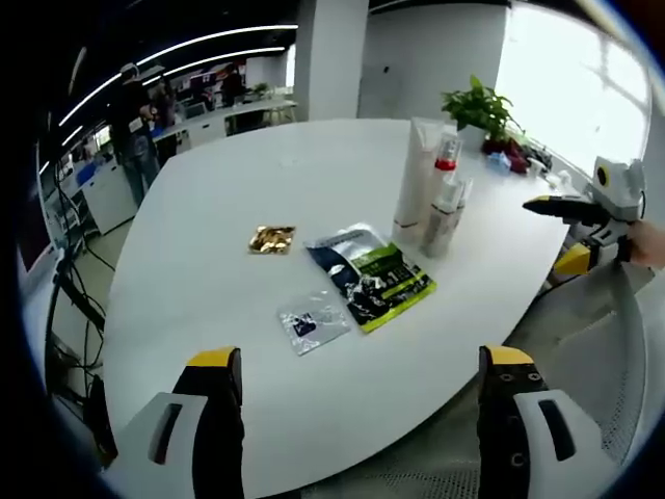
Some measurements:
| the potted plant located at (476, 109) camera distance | 0.733m |
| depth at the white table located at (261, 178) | 0.471m |
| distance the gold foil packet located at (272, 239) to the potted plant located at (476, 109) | 1.032m |
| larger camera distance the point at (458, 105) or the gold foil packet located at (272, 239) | The point at (458, 105) |
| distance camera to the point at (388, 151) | 0.660m |
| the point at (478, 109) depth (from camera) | 0.727m |
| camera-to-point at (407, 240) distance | 0.328m |
